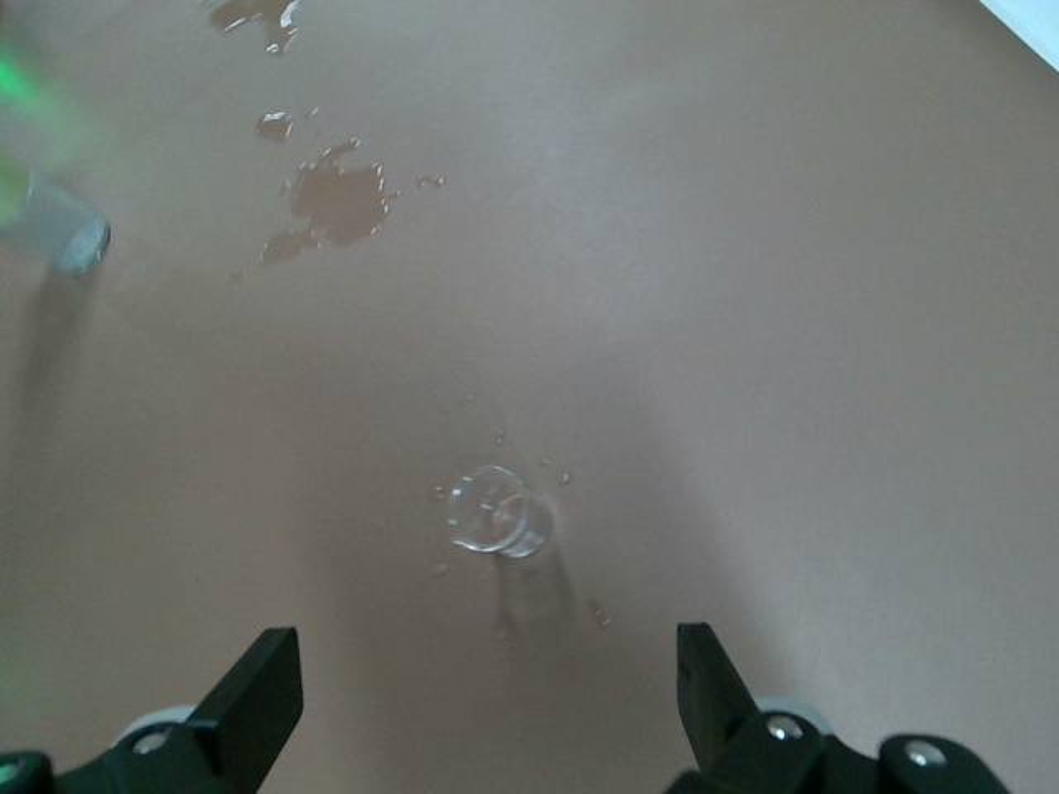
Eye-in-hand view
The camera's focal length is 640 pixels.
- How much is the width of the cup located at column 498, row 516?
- 7.3 cm
